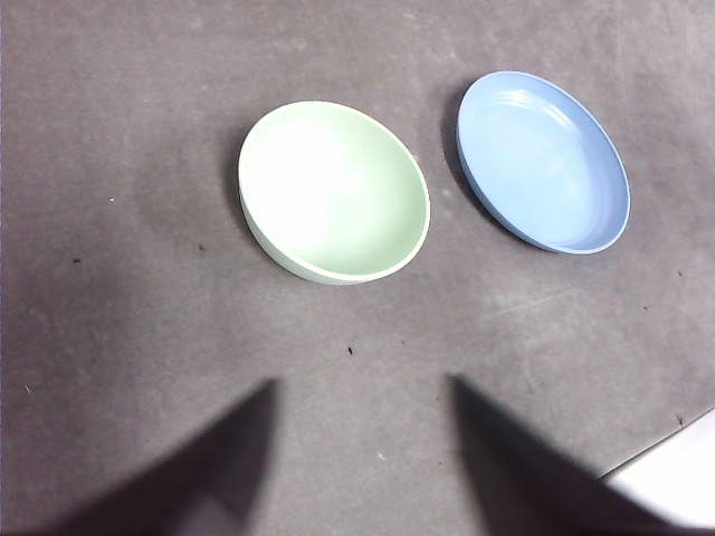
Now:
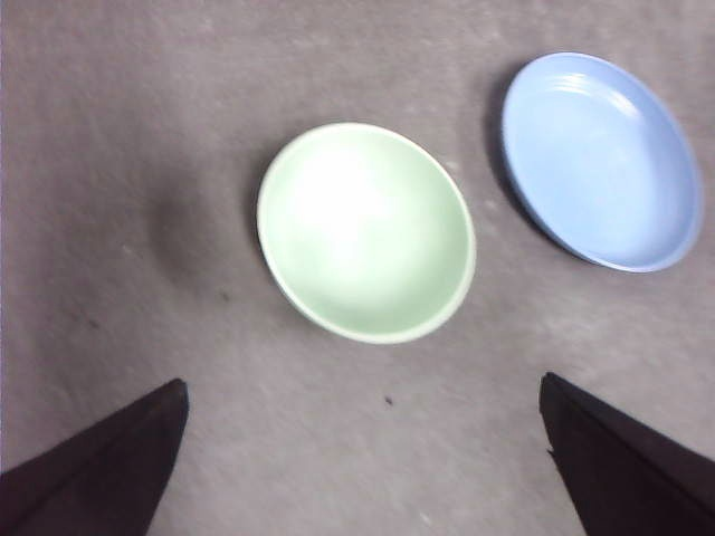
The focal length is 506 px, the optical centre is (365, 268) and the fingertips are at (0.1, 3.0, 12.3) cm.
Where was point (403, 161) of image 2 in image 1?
[370, 140]
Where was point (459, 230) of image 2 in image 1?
[417, 201]
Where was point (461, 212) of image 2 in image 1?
[420, 185]
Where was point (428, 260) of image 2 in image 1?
[389, 227]
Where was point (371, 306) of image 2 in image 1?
[335, 254]
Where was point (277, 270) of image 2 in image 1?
[250, 214]
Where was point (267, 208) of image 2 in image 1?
[246, 162]
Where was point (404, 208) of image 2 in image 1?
[370, 183]
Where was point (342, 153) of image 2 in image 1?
[315, 127]
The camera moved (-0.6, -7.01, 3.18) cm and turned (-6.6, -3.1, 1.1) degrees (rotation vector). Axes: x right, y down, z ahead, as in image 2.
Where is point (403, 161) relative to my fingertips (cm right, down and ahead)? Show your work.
Same point in image 1: (370, 140)
Lens distortion: small
With the camera's turn undone = (370, 140) rotated by (6.6, 3.1, -1.1) degrees = (395, 75)
Parallax in y = 75 - 161 = -86 px
Pixels from centre = 75 - 268 = -193 px
Depth = (focal length · move down - pixels from centre · move ahead) / parallax = (506 · (-7.01) - (-193) · 3.18) / (-86) = (-3547.06 - (-613.74)) / (-86) = -2933.32 / (-86) = 34.1 cm
Right of the camera = (x - centre x) · depth / focal length = (403 - 365) · 34.1 / 506 = 2.6 cm
Down from the camera = (y - centre y) · depth / focal length = (161 - 268) · 34.1 / 506 = -7.2 cm
Offset = (right, down, depth) - fingertips = (2.6, -7.2, 34.1) - (0.1, 3.0, 12.3) = (2.5, -10.2, 21.8) cm
Between the fingers? no
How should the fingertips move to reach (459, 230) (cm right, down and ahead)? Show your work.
Same point in image 1: (417, 201)
Lens distortion: small
With the camera's turn undone = (417, 201) rotated by (6.6, 3.1, -1.1) degrees = (444, 138)
Parallax in y = 138 - 230 = -92 px
Pixels from centre = 138 - 268 = -130 px
Depth = (focal length · move down - pixels from centre · move ahead) / parallax = (506 · (-7.01) - (-130) · 3.18) / (-92) = (-3547.06 - (-413.4)) / (-92) = -3133.66 / (-92) = 34.1 cm
Right of the camera = (x - centre x) · depth / focal length = (459 - 365) · 34.1 / 506 = 6.3 cm
Down from the camera = (y - centre y) · depth / focal length = (230 - 268) · 34.1 / 506 = -2.6 cm
Offset = (right, down, depth) - fingertips = (6.3, -2.6, 34.1) - (0.1, 3.0, 12.3) = (6.2, -5.6, 21.8) cm
Between the fingers? no
